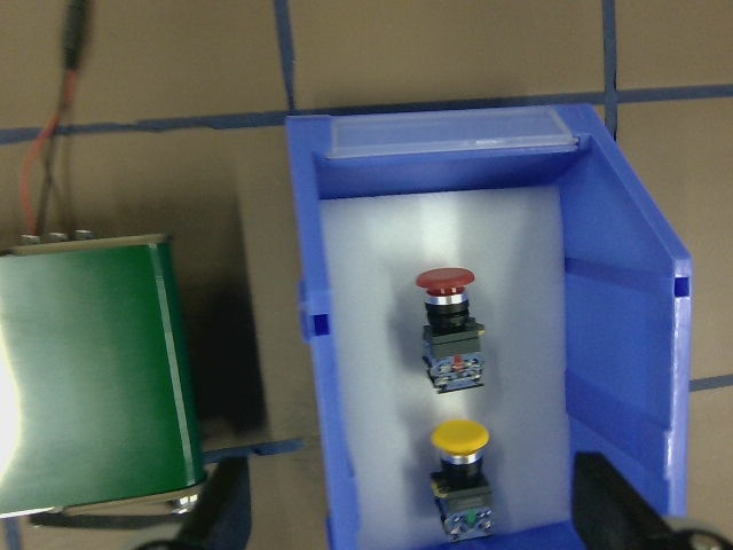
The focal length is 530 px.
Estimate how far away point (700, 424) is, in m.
0.45
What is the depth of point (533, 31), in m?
0.39
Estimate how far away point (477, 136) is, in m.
0.33
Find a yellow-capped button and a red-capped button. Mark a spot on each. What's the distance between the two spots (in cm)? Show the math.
Yellow-capped button: pixel (459, 438), depth ≈ 36.3 cm
Red-capped button: pixel (447, 281), depth ≈ 33.7 cm
Gap in the image plane ≈ 10.8 cm
Depth gap = 36.3 - 33.7 = 2.6 cm
Total distance = √(gap in the image plane² + depth gap²) = √(10.8² + 2.6²) = 11.1 cm
